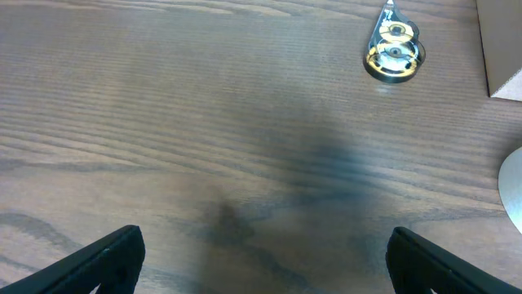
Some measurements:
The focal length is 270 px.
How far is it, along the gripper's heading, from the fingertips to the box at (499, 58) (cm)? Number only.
14.5
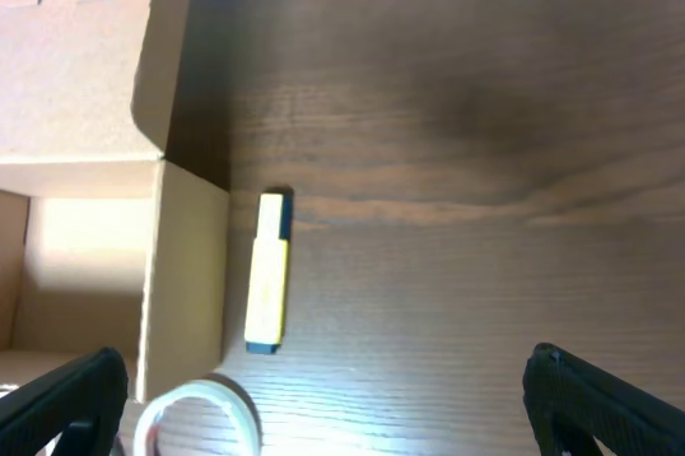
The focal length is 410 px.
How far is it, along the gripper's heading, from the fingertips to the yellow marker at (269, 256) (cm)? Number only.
19.4
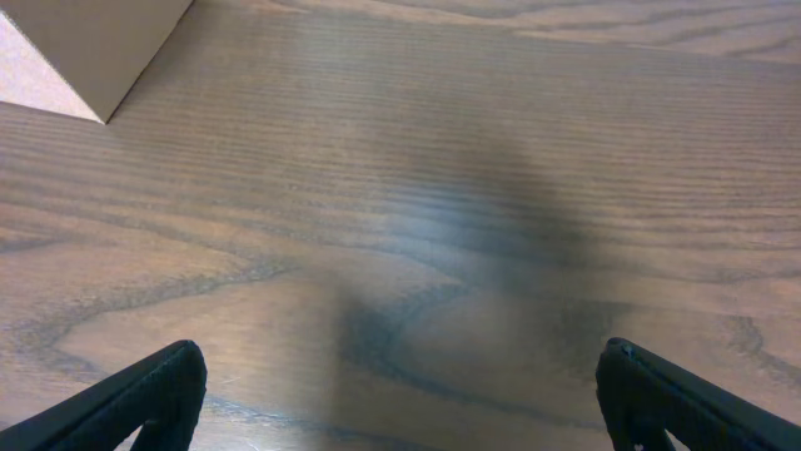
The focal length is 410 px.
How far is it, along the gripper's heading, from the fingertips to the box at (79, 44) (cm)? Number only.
14.3
